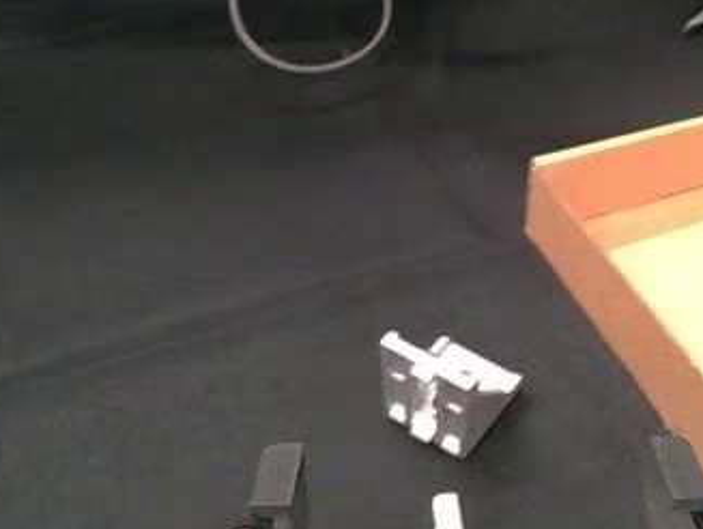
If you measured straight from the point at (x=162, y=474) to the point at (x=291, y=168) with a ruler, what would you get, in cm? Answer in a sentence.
As the crow flies, the point at (x=162, y=474) to the point at (x=291, y=168) is 16.7 centimeters.
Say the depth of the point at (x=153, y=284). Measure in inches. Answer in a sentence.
From the lens, the point at (x=153, y=284) is about 14.2 inches away.
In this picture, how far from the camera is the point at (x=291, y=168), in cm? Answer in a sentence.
Looking through the camera, the point at (x=291, y=168) is about 41.3 centimeters away.
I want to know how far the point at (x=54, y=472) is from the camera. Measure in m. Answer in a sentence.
The range from the camera to the point at (x=54, y=472) is 0.300 meters.
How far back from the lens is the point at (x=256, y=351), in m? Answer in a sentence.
The camera is separated from the point at (x=256, y=351) by 0.333 meters.
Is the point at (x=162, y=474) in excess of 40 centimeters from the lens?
No
